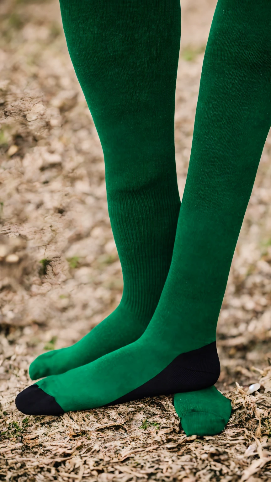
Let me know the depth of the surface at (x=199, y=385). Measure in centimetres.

66.4 centimeters.

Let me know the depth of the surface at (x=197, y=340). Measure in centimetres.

65.1 centimeters.

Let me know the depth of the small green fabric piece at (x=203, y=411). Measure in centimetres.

62.9 centimeters.

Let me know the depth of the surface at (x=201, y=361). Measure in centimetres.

65.8 centimeters.

